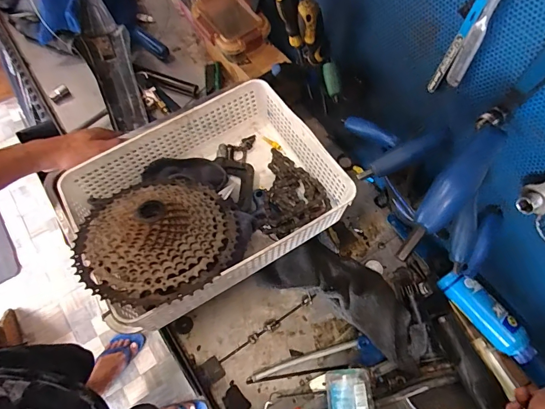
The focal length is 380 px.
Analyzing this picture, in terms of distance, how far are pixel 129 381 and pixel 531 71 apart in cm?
137.0

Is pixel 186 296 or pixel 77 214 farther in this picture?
pixel 77 214

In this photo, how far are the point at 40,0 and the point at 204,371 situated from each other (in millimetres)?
765

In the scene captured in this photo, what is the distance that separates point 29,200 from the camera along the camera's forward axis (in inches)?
58.87

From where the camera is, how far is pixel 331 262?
604mm

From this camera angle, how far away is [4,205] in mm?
1484

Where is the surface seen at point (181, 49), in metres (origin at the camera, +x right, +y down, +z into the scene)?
(-0.192, -0.326, 0.801)

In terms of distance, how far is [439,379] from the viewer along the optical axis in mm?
508

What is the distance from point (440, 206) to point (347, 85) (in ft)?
1.062

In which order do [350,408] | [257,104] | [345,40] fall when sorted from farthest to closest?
[257,104] > [345,40] > [350,408]

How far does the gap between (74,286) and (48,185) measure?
96.9 cm

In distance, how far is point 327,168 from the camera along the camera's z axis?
52.7cm

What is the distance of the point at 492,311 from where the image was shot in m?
0.549

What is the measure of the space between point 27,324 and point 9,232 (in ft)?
1.197

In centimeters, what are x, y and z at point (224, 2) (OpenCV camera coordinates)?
(-8.7, -36.5, 68.7)

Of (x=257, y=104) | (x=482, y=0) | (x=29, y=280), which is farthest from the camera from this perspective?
(x=29, y=280)

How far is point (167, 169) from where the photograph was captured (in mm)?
557

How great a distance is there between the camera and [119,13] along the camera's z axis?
76.3 cm

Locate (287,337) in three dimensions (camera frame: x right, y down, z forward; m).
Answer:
(0.022, 0.201, 0.577)

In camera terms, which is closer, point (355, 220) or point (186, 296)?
point (186, 296)

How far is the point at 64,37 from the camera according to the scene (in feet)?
2.465

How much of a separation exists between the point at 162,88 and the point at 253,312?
47.3cm

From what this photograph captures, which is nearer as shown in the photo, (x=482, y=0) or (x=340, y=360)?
(x=482, y=0)
